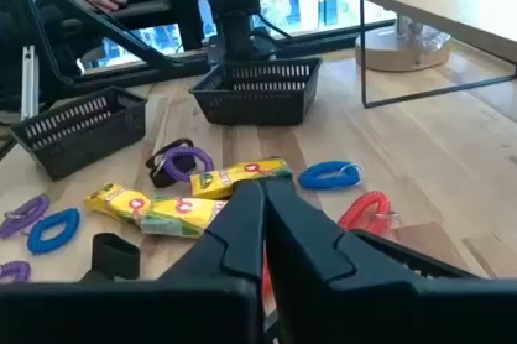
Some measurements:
What is the forward (approach-axis) distance from the jaw tips to the black basket at [249, 93]?
37.4 cm or so.
How far is the yellow crayon packet at [179, 218] from me, looking through this camera?
Roughly 33.5 cm.
How much lateral travel brings the tool tip in line with the yellow crayon packet at [179, 218]?
Estimate: 5.4 cm left.
am i left of the yellow Crayola packet at [213, 183]
Return a boolean.
false
Depth of the yellow Crayola packet at [213, 183] from the viewer?
Looks like 38.4 cm.
How much do I need to move up or down, in my own frame, to center the gripper on the yellow crayon packet at [179, 218]?
A correction of 13.5 cm down.
